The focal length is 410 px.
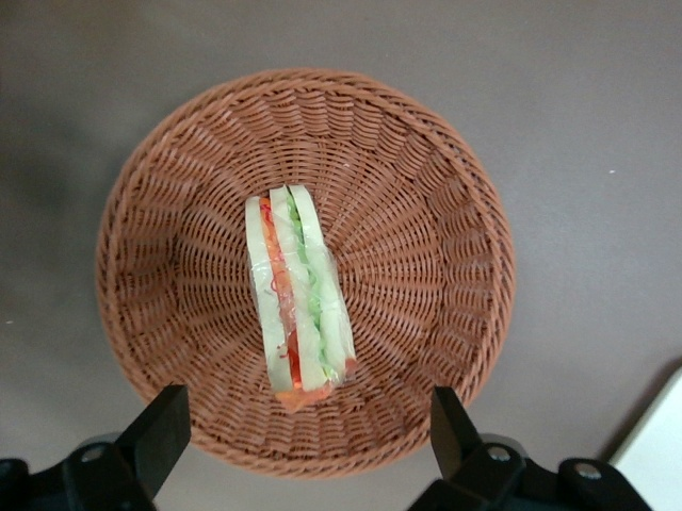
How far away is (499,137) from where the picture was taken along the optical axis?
1.057 ft

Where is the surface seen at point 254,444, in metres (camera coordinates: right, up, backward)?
(-0.069, -0.140, -0.314)

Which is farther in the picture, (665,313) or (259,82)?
(665,313)

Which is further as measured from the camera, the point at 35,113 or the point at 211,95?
the point at 35,113

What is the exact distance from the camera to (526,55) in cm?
31.3

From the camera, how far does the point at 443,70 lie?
315 millimetres

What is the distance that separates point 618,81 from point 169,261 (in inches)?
14.76

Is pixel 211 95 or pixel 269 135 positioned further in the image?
pixel 269 135

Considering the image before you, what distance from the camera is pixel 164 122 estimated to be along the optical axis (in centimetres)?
27.0

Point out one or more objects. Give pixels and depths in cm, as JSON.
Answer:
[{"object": "sandwich", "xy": [298, 300], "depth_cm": 24.4}, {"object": "basket", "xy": [426, 212], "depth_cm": 31.9}]

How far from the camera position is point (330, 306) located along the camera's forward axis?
0.800 ft

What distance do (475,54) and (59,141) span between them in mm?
333

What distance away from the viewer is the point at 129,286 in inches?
11.77

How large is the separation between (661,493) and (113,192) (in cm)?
50.9

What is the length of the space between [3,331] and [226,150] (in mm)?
253

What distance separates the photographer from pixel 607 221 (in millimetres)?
331

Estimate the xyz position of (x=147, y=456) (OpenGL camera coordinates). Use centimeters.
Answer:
(-5.6, -5.6, -11.7)

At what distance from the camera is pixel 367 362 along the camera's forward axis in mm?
334
